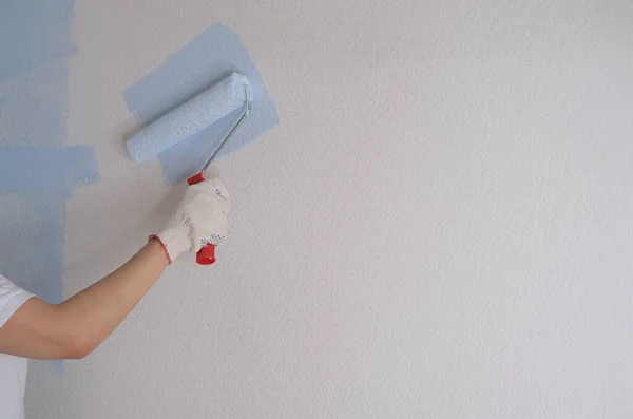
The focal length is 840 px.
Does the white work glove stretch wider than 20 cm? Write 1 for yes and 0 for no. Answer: 0
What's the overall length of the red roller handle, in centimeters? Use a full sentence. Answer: In real life, the red roller handle is about 16 cm long.
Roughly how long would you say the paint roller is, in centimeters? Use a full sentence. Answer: The longest visible dimension of the paint roller is 33 cm.
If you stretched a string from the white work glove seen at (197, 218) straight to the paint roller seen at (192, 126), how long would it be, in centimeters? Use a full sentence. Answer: The distance of the white work glove seen at (197, 218) from the paint roller seen at (192, 126) is about 17 cm.
